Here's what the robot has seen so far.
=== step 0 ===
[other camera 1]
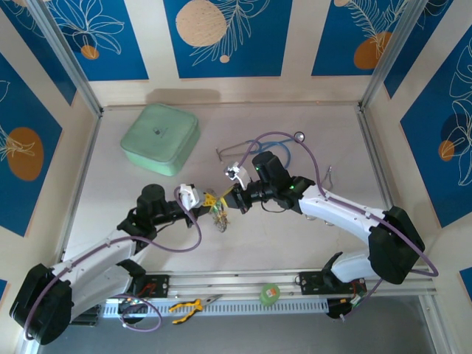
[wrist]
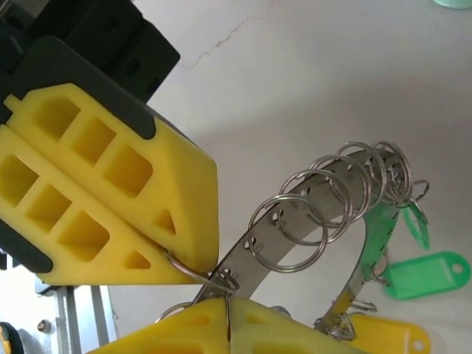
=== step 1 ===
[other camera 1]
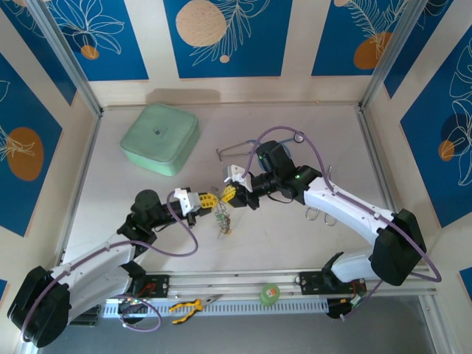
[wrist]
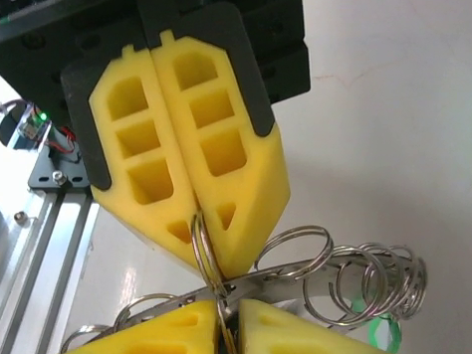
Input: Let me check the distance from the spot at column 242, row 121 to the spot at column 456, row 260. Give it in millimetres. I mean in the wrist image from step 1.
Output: About 290 mm, straight-line.
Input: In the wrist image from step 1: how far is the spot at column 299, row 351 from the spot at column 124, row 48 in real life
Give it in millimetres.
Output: It's about 89 mm.
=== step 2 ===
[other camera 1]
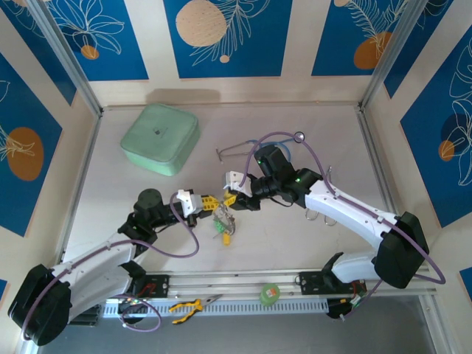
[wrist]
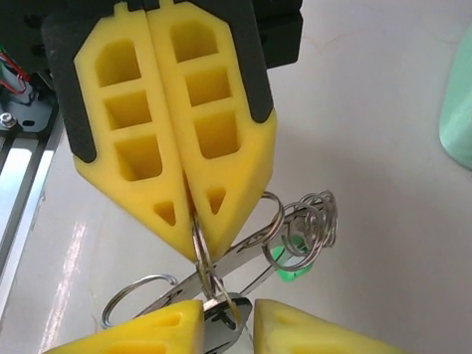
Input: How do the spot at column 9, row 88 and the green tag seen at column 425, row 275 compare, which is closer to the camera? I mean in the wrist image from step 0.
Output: It's the spot at column 9, row 88.
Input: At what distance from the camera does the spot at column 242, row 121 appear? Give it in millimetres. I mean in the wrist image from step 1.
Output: The depth is 98 mm.
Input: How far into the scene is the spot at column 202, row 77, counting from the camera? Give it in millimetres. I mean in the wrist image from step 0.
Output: Approximately 405 mm.
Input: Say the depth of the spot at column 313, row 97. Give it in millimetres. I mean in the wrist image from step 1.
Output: It's about 435 mm away.
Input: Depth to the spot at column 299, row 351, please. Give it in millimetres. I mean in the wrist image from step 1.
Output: 72 mm from the camera.
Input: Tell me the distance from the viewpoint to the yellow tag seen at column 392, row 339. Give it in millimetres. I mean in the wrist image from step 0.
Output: Roughly 223 mm.
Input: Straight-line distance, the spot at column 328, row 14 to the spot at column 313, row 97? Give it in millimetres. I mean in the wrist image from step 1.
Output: My estimate is 162 mm.
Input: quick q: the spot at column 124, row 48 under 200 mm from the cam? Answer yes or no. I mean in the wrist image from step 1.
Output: Yes
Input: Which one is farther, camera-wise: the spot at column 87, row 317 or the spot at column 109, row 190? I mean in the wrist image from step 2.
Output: It's the spot at column 87, row 317.
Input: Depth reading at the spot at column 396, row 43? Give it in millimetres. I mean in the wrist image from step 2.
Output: Depth: 445 mm.
